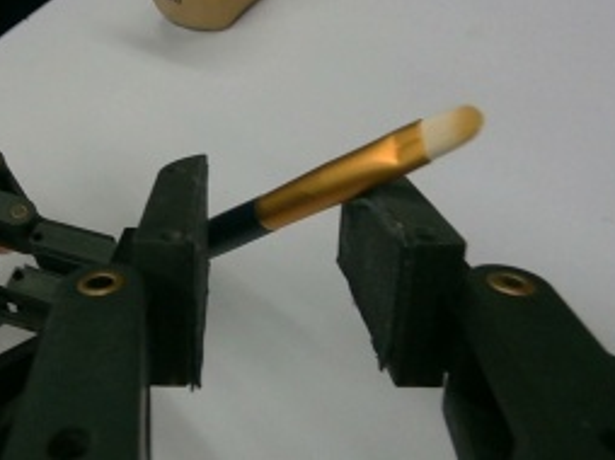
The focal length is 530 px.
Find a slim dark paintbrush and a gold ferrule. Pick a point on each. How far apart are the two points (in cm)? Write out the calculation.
Slim dark paintbrush: pixel (434, 136), depth ≈ 7.5 cm
Gold ferrule: pixel (391, 156), depth ≈ 7.9 cm
Difference across the image ≈ 0.6 cm
Depth difference = 7.9 - 7.5 = 0.4 cm
Straight-line distance = √(difference across the image² + depth difference²) = √(0.6² + 0.4²) = 0.7 cm
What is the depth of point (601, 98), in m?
0.207
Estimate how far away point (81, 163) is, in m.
0.306
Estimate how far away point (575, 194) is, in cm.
18.5
